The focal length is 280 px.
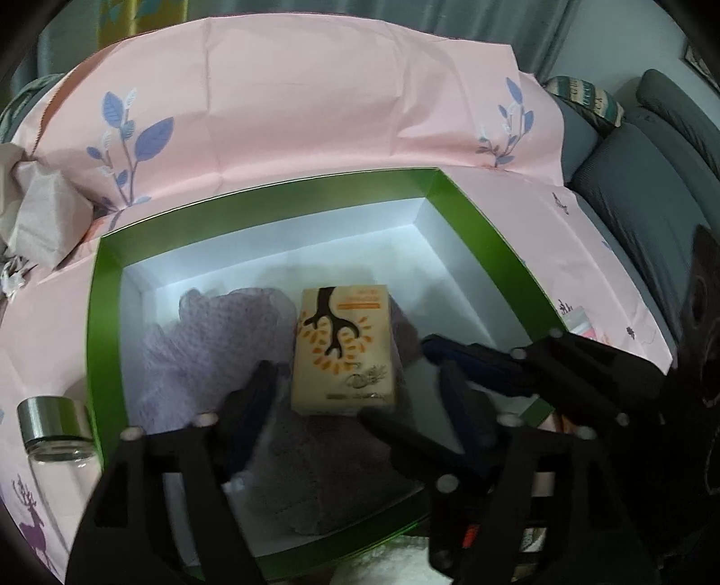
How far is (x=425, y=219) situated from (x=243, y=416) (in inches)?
8.89

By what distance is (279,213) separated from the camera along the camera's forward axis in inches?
7.07

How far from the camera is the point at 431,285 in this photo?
0.230 metres

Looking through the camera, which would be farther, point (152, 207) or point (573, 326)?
point (152, 207)

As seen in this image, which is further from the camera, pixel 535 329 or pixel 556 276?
pixel 556 276

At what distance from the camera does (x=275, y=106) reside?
24.5 centimetres

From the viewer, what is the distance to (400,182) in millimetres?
208

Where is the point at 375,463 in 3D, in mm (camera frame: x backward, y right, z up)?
(-134, 8, -95)

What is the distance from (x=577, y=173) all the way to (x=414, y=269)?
76.2cm

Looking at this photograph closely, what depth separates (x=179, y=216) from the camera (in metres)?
0.139

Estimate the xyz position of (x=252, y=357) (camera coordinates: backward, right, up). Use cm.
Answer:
(-12.5, -5.3, -3.1)

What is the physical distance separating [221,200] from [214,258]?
0.052 metres

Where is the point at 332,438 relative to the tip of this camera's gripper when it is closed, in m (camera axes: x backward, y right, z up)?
(-0.009, -0.016, -0.046)

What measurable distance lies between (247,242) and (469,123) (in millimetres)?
376

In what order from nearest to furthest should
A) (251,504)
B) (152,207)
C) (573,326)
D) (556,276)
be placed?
(251,504) < (573,326) < (152,207) < (556,276)

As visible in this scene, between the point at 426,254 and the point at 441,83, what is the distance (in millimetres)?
281

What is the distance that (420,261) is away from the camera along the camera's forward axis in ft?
0.792

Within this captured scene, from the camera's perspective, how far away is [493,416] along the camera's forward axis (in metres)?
0.073

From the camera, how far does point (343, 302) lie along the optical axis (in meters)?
0.150

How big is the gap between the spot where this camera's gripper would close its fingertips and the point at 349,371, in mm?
6

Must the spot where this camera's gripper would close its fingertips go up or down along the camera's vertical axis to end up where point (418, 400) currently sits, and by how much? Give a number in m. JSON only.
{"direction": "down", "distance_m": 0.036}

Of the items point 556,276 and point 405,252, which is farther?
point 556,276

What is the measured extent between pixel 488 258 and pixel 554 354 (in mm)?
102

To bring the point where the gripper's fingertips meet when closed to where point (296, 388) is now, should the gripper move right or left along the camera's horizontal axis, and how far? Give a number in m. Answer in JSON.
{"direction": "left", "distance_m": 0.031}

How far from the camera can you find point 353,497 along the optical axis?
12.2 cm

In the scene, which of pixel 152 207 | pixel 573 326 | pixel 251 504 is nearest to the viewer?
pixel 251 504

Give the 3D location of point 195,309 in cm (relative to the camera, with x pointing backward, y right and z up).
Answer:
(-13.3, -9.1, -0.8)
